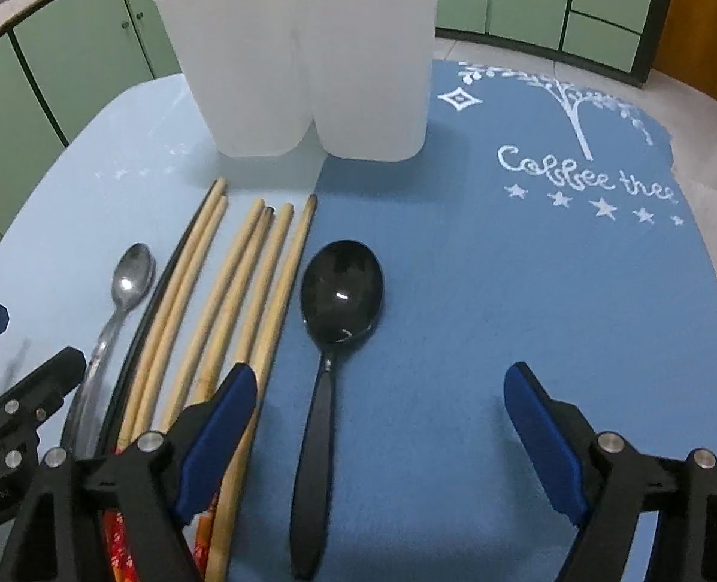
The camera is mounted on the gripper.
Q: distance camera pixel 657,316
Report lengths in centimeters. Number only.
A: 13.6
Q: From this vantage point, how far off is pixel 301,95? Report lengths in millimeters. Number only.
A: 193
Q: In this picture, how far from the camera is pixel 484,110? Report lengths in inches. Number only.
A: 8.9
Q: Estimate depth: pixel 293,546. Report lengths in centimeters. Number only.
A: 10.4
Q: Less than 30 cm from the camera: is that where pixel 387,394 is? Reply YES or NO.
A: YES
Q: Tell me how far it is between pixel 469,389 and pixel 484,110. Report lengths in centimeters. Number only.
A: 19.6
